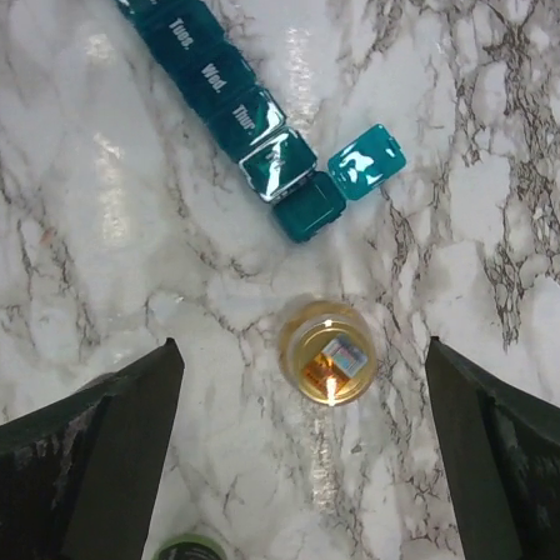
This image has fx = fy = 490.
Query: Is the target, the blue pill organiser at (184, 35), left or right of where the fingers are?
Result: left
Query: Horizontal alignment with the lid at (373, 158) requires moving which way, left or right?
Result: right
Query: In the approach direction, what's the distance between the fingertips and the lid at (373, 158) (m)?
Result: 0.152 m
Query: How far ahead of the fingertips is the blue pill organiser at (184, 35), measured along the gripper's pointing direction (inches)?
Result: 7.8 in
